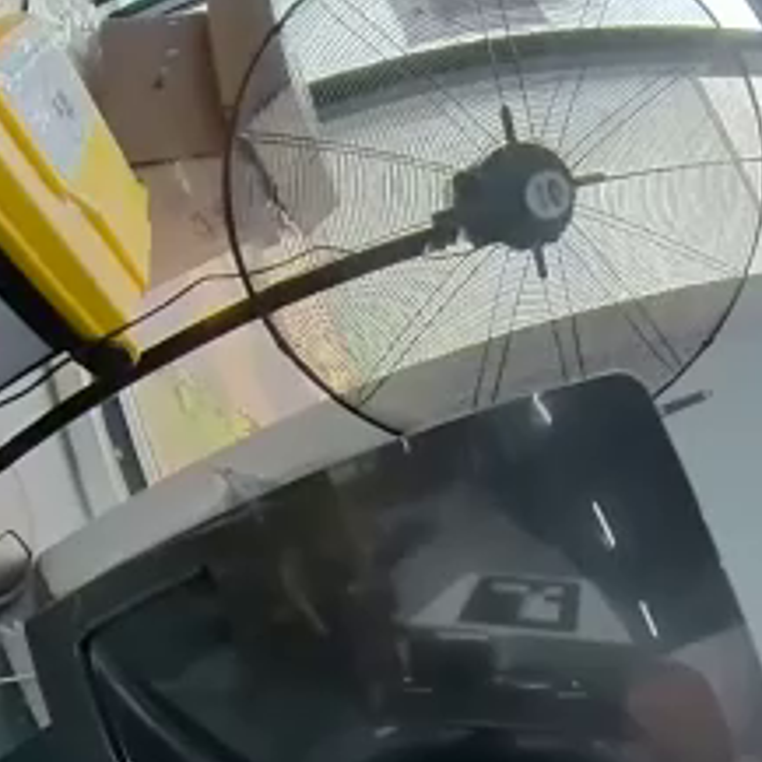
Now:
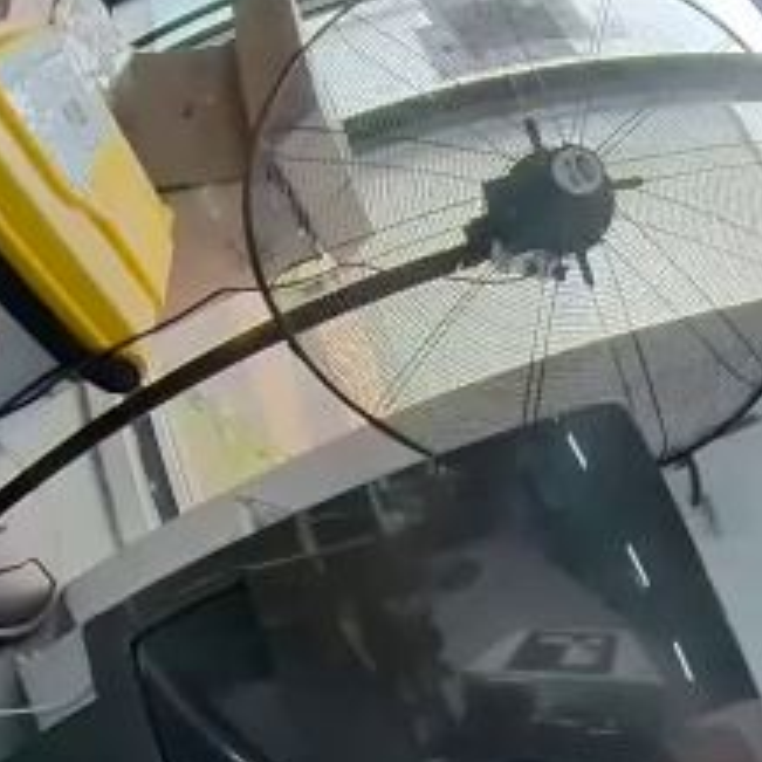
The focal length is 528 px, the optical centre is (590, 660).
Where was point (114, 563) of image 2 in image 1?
[86, 534]
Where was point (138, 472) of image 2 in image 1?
[104, 441]
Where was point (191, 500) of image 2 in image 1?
[158, 470]
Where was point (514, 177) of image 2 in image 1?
[484, 171]
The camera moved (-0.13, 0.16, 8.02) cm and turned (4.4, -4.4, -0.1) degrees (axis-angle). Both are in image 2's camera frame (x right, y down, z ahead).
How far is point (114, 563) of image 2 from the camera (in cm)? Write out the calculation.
Match in image 1: (86, 534)
Lens distortion: too large to triangulate
Estimated depth: about 78.5 cm
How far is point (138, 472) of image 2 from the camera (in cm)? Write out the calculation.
Match in image 1: (104, 441)
Lens distortion: too large to triangulate
Estimated depth: about 101.7 cm
